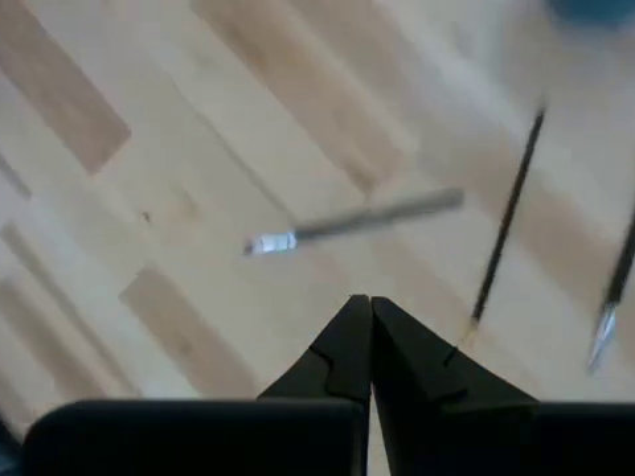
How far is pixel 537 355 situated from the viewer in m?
0.251

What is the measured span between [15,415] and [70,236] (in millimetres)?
148

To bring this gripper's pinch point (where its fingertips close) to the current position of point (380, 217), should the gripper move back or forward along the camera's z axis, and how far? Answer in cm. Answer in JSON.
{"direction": "forward", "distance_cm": 15.7}

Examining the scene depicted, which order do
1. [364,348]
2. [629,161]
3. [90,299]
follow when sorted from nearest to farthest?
[364,348]
[629,161]
[90,299]

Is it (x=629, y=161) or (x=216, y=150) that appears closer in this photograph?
(x=629, y=161)

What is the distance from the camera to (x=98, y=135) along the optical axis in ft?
0.994

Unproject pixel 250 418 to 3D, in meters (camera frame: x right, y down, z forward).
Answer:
(-0.005, 0.015, 0.035)

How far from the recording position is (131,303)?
0.304m

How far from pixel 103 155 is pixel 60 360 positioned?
0.154 m

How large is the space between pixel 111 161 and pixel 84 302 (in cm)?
10.3

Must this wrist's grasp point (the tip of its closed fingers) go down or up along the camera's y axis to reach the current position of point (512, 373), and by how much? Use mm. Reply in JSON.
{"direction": "down", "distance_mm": 63}

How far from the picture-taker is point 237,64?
280mm

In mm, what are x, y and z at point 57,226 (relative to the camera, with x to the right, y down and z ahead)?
(-187, -8, 313)

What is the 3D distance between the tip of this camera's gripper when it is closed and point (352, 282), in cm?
16.3

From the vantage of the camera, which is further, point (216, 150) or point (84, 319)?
point (84, 319)

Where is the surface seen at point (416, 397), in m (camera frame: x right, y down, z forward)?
(0.015, 0.025, 0.066)

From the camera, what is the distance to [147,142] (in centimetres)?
29.6

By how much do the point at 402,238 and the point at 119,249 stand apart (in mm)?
195

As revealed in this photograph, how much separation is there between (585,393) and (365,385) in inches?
9.73

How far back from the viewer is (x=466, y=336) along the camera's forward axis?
0.259m

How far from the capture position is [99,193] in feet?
1.001

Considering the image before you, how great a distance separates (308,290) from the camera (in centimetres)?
27.8

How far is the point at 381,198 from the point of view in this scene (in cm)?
26.5

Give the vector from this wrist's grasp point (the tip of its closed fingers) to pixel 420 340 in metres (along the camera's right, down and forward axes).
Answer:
(0.005, 0.000, -0.031)

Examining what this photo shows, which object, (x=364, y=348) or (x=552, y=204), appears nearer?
(x=364, y=348)

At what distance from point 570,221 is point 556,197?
1.6cm

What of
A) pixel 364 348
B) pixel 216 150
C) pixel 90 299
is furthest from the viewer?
pixel 90 299
